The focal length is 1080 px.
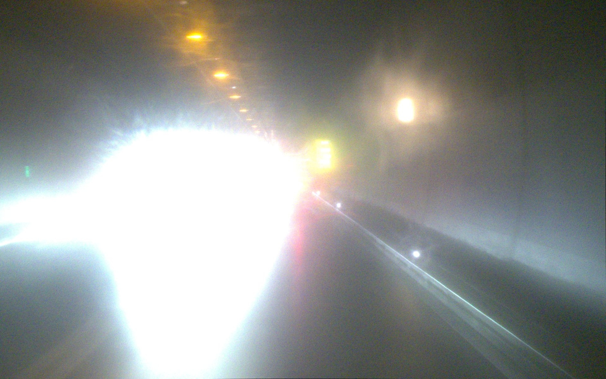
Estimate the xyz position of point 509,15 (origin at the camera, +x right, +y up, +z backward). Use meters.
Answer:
(3.09, 2.49, -15.98)

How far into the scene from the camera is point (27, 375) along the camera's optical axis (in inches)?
313

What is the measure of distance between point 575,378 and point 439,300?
5.27 m

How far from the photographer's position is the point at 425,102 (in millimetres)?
26113

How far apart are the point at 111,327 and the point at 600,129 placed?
587 cm

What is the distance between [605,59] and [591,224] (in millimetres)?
2026

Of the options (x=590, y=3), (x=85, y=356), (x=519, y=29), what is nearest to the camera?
(x=85, y=356)

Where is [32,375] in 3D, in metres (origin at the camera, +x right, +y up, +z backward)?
(-1.99, -1.40, -8.03)

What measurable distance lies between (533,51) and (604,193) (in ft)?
12.1

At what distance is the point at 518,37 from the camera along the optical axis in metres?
15.6

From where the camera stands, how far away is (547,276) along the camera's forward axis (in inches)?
539

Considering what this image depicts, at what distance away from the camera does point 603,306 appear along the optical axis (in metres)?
10.9

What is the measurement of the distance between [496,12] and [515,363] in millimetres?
8855

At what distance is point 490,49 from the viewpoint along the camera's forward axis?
17877 millimetres

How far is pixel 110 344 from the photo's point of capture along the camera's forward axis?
31.3ft

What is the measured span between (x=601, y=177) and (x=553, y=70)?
262 centimetres

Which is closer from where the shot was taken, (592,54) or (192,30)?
(592,54)

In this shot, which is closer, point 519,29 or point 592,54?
point 592,54

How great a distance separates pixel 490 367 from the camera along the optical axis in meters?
8.53

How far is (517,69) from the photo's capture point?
1626 centimetres

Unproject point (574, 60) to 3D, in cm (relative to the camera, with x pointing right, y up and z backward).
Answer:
(325, 148, -1283)

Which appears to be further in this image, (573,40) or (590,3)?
(573,40)

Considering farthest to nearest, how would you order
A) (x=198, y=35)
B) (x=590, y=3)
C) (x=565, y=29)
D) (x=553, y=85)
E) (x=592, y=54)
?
1. (x=198, y=35)
2. (x=553, y=85)
3. (x=565, y=29)
4. (x=592, y=54)
5. (x=590, y=3)
